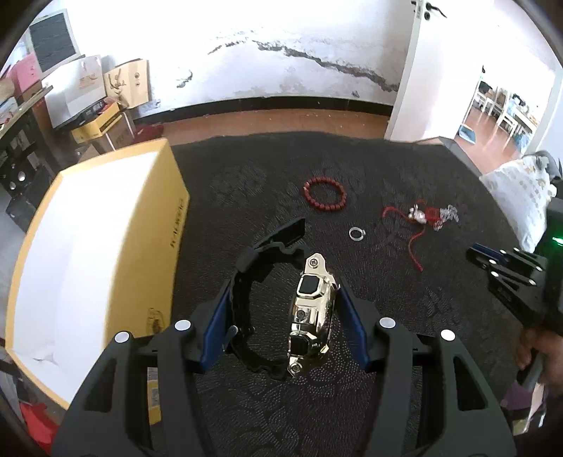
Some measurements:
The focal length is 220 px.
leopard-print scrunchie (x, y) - not found
depth of the dark tablecloth seen at (387,168) - 35.9 cm
silver charm pixel - (416,216)
pixel of the watch - (310,309)
foreground pick, point (179,146) vs point (387,399) - point (387,399)
distance from point (278,217) to point (221,59) - 138.1 cm
